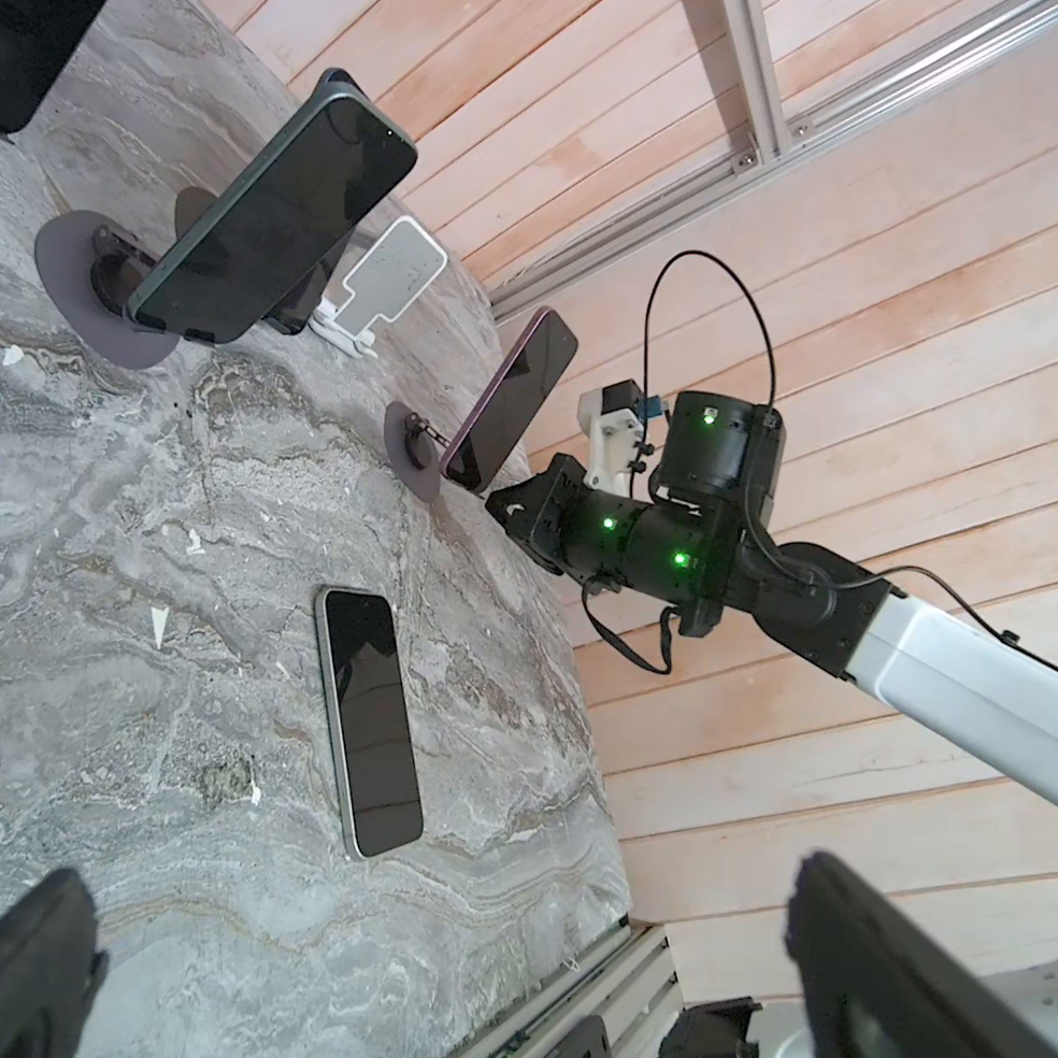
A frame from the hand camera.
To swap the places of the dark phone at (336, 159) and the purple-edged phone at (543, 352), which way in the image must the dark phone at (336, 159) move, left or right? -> right
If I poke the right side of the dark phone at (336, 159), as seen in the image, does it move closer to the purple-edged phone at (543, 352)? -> no
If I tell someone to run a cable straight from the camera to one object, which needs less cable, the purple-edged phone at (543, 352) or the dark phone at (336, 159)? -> the dark phone
